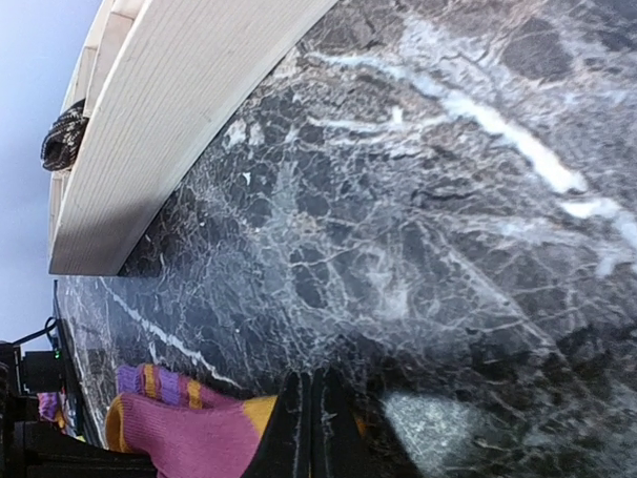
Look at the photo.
the spot at pixel (197, 304) z-depth: 14.9 cm
the spot at pixel (411, 326) z-depth: 8.1 cm
the spot at pixel (218, 187) z-depth: 14.3 cm
the spot at pixel (112, 95) z-depth: 10.8 cm
the spot at pixel (73, 91) z-depth: 23.3 cm
the spot at pixel (344, 224) z-depth: 9.7 cm
